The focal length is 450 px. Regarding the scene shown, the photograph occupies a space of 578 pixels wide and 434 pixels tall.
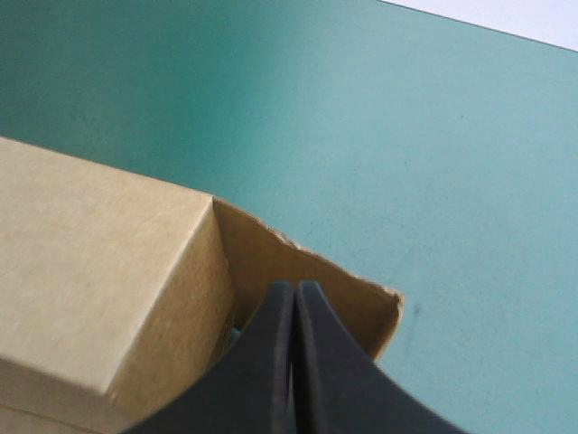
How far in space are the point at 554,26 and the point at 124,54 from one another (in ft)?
1.610

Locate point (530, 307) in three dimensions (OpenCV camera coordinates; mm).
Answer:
(213, 98, 395)

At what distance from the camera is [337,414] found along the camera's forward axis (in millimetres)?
64

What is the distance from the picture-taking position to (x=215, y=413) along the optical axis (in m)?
0.063

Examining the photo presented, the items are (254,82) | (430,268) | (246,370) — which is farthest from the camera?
(254,82)

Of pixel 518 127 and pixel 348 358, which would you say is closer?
pixel 348 358

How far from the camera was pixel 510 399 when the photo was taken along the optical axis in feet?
1.192

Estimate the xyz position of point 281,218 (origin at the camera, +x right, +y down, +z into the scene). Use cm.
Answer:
(-0.6, 2.1, 42.0)

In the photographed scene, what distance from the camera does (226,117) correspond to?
46.4cm

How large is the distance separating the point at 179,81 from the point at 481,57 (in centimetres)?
33.9

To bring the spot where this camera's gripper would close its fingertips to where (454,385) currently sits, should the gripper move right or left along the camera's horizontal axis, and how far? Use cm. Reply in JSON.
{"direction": "right", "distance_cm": 13.4}

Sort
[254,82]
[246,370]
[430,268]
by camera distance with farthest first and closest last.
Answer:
[254,82], [430,268], [246,370]

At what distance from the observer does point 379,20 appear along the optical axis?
0.525m

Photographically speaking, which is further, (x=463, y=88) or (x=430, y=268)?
(x=463, y=88)

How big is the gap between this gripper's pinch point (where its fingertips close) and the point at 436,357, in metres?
0.298

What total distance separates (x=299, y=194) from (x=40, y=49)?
32.7 cm

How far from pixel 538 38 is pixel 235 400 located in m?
0.582

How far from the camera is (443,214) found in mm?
429

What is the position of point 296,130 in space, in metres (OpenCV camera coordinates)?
(0.009, -0.068, 0.461)

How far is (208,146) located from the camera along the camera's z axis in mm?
450

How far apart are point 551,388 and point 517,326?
0.171 ft

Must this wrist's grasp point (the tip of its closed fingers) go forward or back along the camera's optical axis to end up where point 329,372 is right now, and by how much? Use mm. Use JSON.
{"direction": "back", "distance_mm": 46}

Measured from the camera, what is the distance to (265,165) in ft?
1.454

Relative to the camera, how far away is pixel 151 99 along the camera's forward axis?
0.469 m

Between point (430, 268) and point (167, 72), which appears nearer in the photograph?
point (430, 268)

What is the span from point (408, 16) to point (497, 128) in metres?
0.171

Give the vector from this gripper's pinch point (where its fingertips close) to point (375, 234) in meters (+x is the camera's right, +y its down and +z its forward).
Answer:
(0.080, 0.004, 0.295)
